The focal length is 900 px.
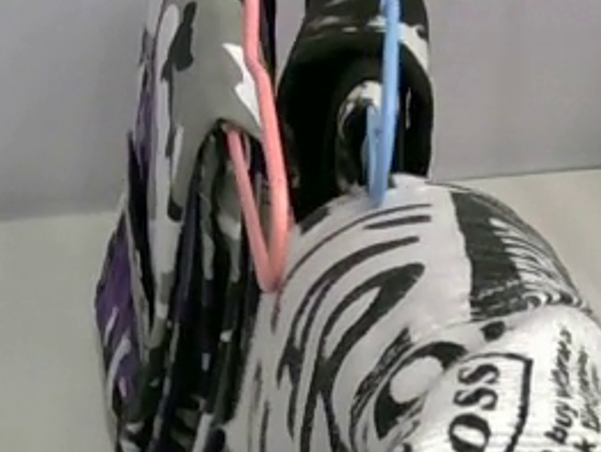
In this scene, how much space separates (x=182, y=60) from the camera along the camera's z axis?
1.327ft

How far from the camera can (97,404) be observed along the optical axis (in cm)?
61.4

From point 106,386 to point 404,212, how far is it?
468 millimetres

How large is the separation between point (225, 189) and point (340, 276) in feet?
0.619

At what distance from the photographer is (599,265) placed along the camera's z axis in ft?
2.608

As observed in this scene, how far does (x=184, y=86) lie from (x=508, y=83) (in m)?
0.554

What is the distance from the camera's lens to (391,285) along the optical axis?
0.535ft

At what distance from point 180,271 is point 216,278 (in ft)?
0.092

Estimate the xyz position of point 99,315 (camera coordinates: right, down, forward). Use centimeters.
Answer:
(-13.7, 6.3, 63.7)

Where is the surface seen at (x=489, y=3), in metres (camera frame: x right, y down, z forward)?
(0.171, -0.198, 0.824)

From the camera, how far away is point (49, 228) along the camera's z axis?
770mm

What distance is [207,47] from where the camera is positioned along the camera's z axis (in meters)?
0.390

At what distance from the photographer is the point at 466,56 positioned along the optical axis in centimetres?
84.7

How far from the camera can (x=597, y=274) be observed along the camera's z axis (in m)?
0.784

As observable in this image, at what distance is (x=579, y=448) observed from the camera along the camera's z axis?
0.335ft

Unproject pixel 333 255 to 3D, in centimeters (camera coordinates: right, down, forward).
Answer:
(0.7, 0.7, 19.5)
